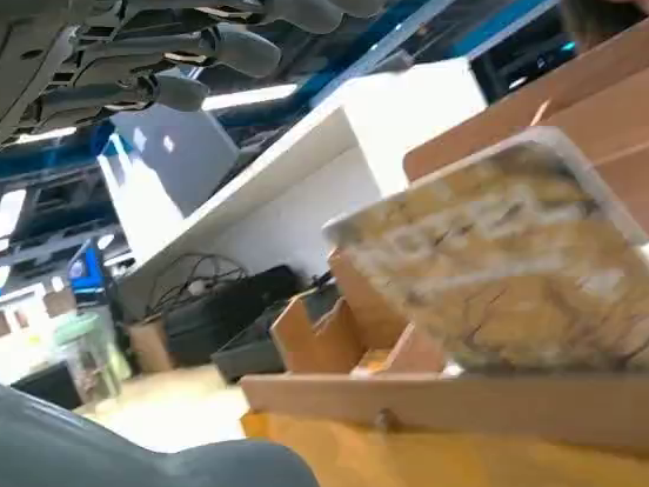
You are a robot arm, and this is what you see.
3D dist the surface at (89,378) to the surface at (425,473): 93.2cm
farther from lens, the surface at (356,246) or the surface at (425,473): the surface at (425,473)
distance from the surface at (356,246) to the surface at (430,455): 6.5cm
the surface at (89,378) depth: 91.8cm
